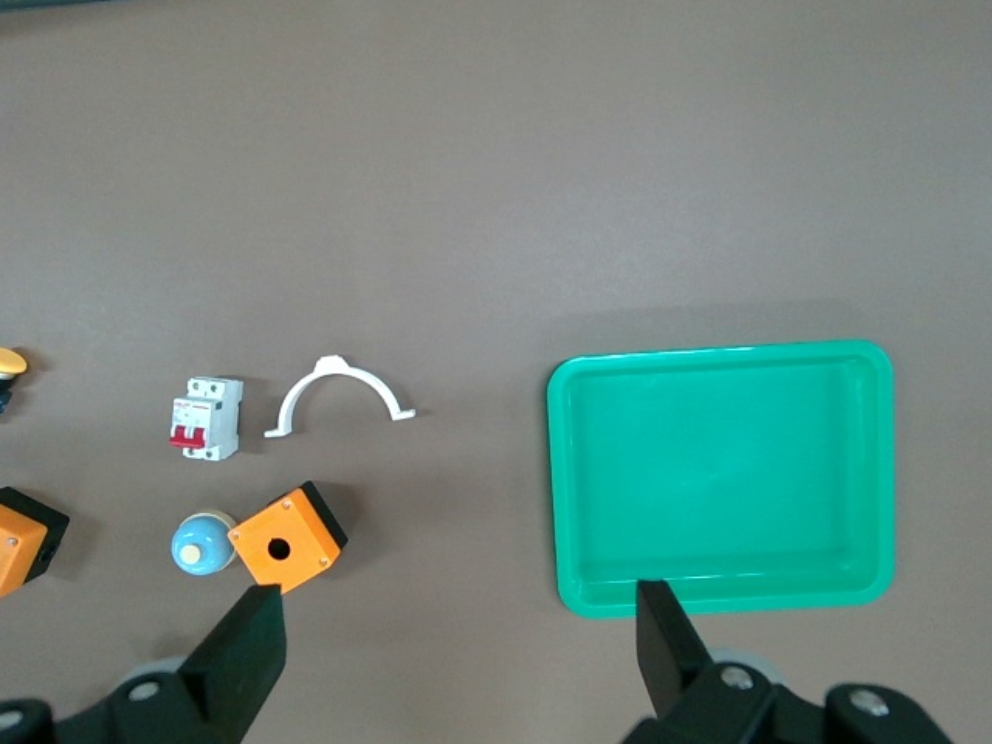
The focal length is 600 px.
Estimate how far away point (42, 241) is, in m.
0.61
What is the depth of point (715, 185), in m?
0.58
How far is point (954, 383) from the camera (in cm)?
59.6
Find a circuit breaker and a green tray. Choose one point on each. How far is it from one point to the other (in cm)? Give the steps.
Circuit breaker: at (206, 420), depth: about 55.3 cm
Green tray: at (713, 354), depth: about 57.8 cm
Gap across the image: about 48.2 cm
Depth gap = 57.8 - 55.3 = 2.5 cm
Distance = sqrt(gap across the image^2 + depth gap^2) = sqrt(48.2^2 + 2.5^2) = 48.3 cm
